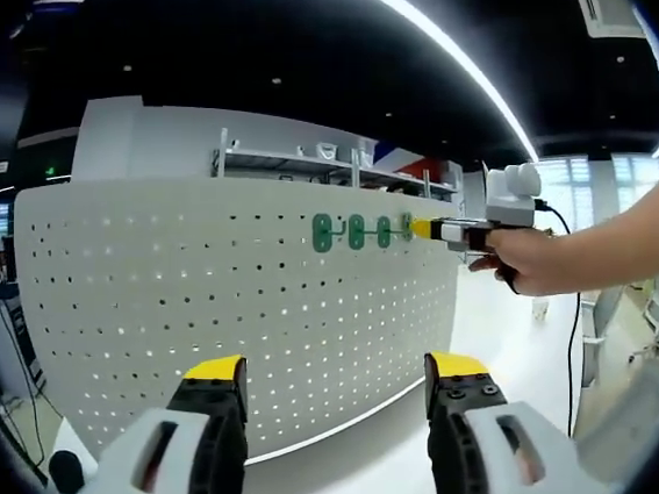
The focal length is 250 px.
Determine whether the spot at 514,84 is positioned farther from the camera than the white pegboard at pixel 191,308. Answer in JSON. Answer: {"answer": true}
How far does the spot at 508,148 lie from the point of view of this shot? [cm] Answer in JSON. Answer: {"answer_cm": 379.6}
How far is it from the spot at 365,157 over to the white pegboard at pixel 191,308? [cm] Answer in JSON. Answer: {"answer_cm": 309.4}
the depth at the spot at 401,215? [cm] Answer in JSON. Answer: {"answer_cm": 36.1}
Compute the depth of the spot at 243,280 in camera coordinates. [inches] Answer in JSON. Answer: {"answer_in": 9.3}
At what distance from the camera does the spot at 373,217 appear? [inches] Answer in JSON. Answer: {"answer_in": 12.9}
